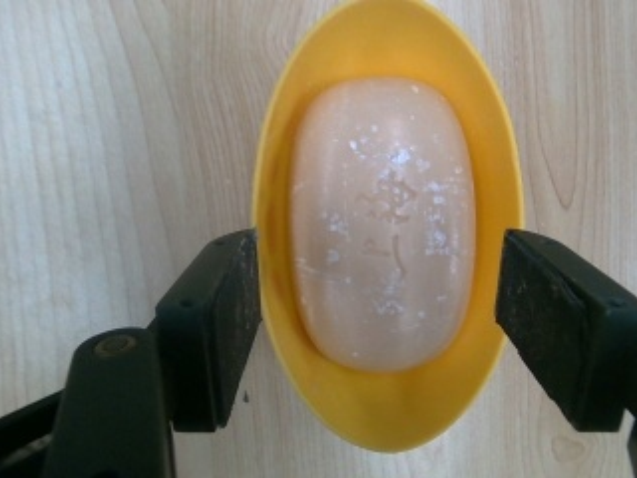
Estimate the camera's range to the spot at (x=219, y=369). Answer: 73 mm
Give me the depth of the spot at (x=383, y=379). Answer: 137 mm
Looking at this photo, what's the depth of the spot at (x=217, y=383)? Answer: 73 mm
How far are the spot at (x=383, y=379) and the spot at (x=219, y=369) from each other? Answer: 77 mm
